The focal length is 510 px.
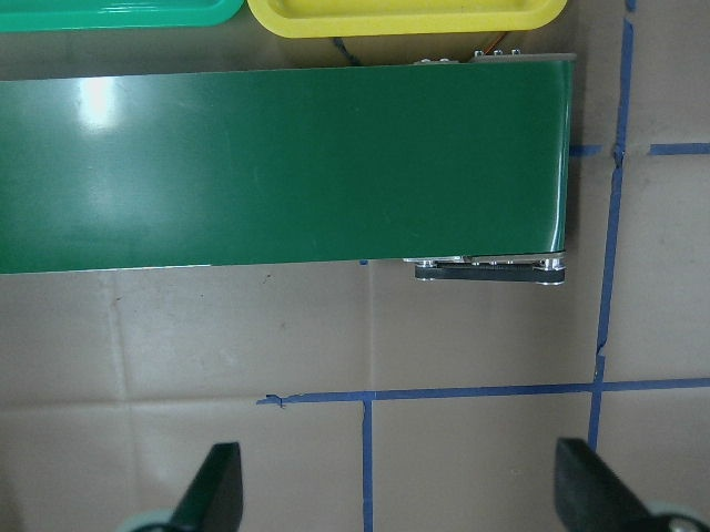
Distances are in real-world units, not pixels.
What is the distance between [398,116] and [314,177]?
0.263 feet

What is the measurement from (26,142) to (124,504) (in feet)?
1.266

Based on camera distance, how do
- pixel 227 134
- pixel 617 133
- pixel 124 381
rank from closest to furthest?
pixel 227 134 → pixel 617 133 → pixel 124 381

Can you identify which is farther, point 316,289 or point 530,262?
point 316,289

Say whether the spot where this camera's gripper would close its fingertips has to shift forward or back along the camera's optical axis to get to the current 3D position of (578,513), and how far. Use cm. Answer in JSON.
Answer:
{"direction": "back", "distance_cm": 2.9}

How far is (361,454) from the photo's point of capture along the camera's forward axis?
0.542 m

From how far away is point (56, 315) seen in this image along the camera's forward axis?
49.5 centimetres

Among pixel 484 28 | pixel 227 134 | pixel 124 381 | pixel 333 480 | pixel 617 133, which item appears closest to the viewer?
pixel 227 134

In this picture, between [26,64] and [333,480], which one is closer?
[26,64]

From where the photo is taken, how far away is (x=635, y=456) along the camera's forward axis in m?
0.554

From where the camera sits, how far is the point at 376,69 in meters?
0.385

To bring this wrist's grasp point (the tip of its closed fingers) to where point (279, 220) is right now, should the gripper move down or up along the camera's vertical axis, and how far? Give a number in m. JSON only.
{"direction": "up", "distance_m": 0.094}

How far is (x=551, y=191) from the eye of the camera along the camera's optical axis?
0.411 m

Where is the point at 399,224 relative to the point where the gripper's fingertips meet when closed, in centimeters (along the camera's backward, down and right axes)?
(-25.3, -9.1, 2.0)

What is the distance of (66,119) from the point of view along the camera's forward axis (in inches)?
15.18

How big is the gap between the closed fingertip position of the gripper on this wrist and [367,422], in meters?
0.389

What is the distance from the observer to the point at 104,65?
0.444 metres

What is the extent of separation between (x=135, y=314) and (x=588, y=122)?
464 mm

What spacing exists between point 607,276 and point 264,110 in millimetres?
361

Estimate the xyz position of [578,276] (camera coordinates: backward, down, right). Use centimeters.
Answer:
(-50.5, 1.4, 21.4)

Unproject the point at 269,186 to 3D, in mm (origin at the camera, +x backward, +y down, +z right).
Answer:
(-403, -60, -73)

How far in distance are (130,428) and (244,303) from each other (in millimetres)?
182

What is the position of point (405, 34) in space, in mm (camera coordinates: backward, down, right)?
(-448, -199, 38)

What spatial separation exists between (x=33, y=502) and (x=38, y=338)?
190 millimetres

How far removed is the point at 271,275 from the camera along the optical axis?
493mm

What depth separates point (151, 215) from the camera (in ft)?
1.327
